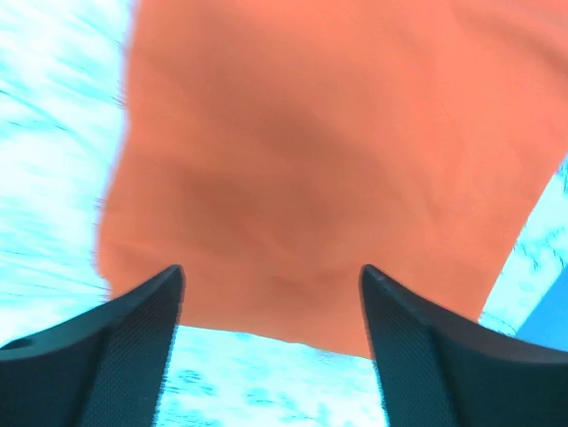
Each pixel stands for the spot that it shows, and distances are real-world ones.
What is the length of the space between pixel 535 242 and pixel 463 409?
21.1 centimetres

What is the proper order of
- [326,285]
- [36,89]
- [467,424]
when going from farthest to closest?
[326,285], [36,89], [467,424]

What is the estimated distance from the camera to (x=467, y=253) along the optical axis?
0.240m

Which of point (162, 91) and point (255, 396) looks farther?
point (255, 396)

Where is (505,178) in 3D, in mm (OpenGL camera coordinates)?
(128, 20, -226)

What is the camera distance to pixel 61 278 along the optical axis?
22.1 centimetres

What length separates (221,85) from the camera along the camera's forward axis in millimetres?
196

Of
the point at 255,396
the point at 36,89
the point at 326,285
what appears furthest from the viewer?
the point at 255,396

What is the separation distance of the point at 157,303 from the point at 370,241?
0.146 m

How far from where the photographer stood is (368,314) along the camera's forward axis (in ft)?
0.467

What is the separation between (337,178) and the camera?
217 millimetres

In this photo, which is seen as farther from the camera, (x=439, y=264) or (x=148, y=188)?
(x=439, y=264)

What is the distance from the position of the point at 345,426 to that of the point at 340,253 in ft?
0.456

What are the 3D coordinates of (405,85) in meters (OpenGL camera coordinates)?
(0.063, 0.067, -0.204)

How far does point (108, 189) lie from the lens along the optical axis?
207mm

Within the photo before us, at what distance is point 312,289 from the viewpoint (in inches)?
9.36

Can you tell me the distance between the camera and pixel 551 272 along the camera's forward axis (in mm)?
249

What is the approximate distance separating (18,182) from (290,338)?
18.2 centimetres

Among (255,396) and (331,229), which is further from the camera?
(255,396)

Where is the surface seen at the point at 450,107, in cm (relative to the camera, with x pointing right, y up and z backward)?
(8.9, 5.7, -21.0)

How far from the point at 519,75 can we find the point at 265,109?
0.446ft

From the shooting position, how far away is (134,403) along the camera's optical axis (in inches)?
3.86

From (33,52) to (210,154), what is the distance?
97mm
